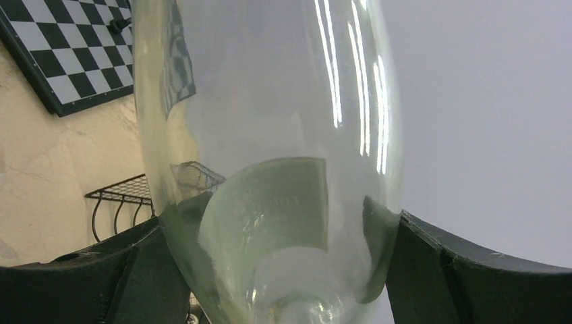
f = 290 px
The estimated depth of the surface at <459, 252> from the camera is 0.074 m.
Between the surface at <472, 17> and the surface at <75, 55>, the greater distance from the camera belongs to the surface at <472, 17>.
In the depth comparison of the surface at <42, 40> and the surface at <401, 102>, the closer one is the surface at <42, 40>.
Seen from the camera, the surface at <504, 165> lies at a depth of 0.592 m.
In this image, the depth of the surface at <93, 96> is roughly 0.453 m.
